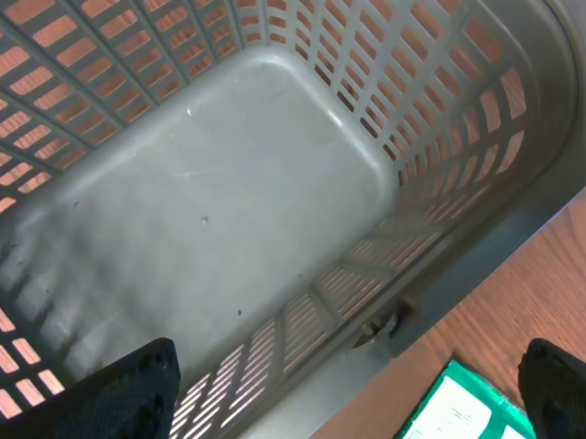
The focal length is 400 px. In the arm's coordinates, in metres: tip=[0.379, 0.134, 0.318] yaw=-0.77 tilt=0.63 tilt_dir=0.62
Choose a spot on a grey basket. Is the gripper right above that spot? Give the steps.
Grey basket: pixel (230, 226)
Where the gripper would land: (306, 302)
Gap right in the image ~ -0.079 m
Gap up in the image ~ 0.076 m
Image right, in the arm's axes = (cos(yaw), sin(yaw)) = (cos(-0.77), sin(-0.77)) = (0.718, -0.696)
Image up, in the arm's axes = (-sin(yaw), cos(yaw)) = (0.696, 0.718)
Move = gap right * image right + gap up * image up = -0.079 * (0.718, -0.696) + 0.076 * (0.696, 0.718) = (-0.004, 0.110) m
New position = tip + move = (0.379, 0.134) + (-0.004, 0.110) = (0.375, 0.244) m
Distance to move = sqrt((-0.004)**2 + 0.110**2) = 0.110 m
Lined up (within 0.02 m)? 0.110 >= 0.02, so no
